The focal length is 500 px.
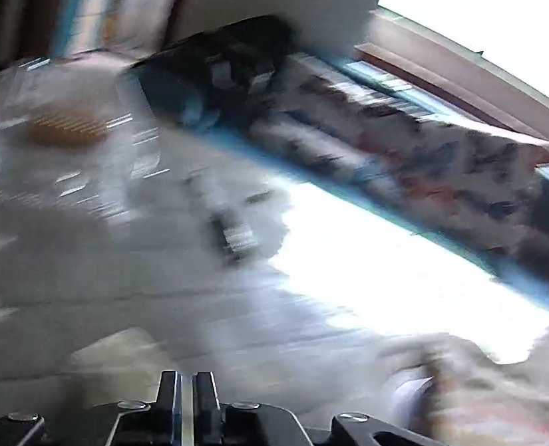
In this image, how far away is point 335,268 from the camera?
45.3cm

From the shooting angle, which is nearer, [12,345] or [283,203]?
[12,345]

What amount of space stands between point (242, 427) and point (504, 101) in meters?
2.77

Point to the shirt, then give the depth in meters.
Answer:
[516, 415], 0.363 meters

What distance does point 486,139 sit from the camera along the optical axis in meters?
1.81

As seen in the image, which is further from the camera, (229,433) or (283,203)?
(283,203)

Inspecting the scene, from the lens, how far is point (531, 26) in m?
2.40

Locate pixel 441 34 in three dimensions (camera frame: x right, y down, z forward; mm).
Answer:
(967, -1052, 2533)

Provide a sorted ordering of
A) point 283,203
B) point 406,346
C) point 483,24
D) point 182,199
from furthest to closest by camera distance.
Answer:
1. point 483,24
2. point 283,203
3. point 182,199
4. point 406,346

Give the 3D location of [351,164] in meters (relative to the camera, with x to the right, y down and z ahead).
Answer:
(0.272, -0.204, 1.712)

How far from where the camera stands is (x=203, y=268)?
37.0 cm

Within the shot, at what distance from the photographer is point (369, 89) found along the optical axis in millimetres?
1905

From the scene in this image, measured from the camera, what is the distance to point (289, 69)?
185.6 cm

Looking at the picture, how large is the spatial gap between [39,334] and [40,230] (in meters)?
0.11

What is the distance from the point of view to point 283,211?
1.684 feet

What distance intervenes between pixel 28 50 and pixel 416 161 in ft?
6.37

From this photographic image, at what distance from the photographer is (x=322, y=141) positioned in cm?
176.2

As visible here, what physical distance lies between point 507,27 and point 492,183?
123.2 cm
